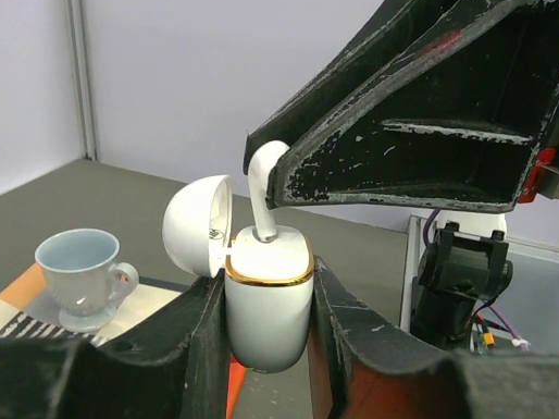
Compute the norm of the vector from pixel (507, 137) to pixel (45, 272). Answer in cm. 44.3 cm.
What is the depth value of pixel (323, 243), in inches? 28.2 in.
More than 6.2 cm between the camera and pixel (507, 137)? Yes.
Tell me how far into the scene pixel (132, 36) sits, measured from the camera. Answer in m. 0.837 m.
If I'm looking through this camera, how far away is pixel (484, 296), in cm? 45.7 cm.
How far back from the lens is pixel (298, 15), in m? 0.728 m.
